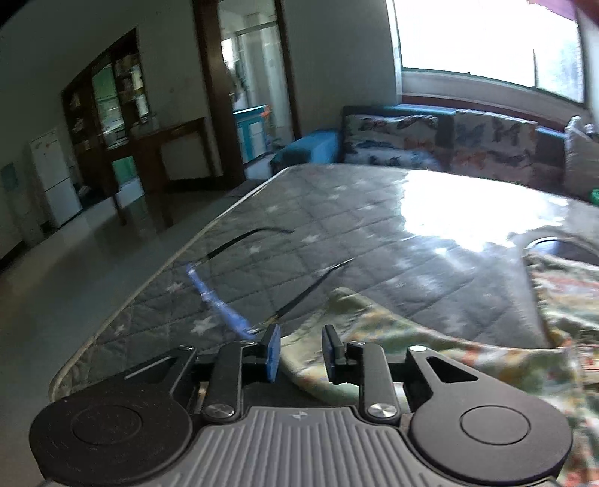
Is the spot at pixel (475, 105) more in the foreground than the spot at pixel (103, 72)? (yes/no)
yes
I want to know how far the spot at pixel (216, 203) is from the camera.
7.9 ft
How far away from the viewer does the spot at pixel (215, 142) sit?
7.8 ft
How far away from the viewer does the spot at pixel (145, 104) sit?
7.7 ft
